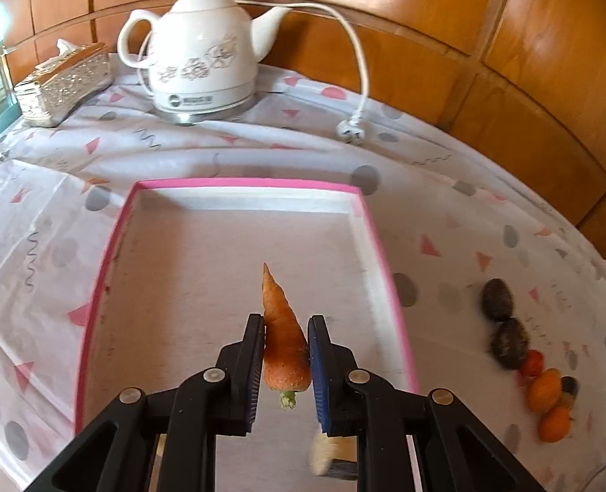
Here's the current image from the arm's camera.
> Is the point at (377, 143) set back farther from the camera than the point at (408, 279)?
yep
> Distance from camera to the point at (325, 91): does it exceed 50 cm?
nope
> If you measured from the camera, would the point at (381, 329) or the point at (103, 349) be closer? Tell me briefly.
It's the point at (103, 349).
> What's the z-distance of the point at (194, 331) from the camera? Tell me briefly.
16.1 cm from the camera.
> what is distance of the point at (97, 332) to the camera
Tell me briefly.
12.8 cm from the camera.
> Give me the direct distance from the point at (381, 329) to the point at (194, 331). Tell me briefly.
They're about 12.5 cm apart.
